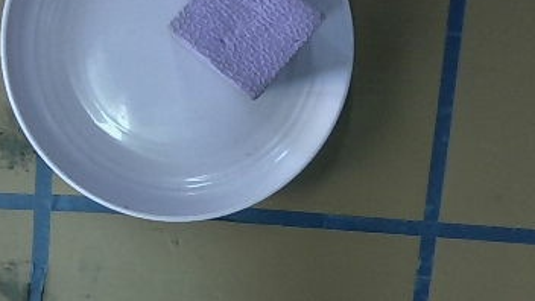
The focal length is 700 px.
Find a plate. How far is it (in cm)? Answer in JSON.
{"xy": [120, 108], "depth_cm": 42.2}
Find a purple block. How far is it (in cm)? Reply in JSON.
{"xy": [246, 20], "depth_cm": 36.1}
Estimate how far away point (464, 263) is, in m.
0.44
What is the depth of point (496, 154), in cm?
43.7
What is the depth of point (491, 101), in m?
0.43
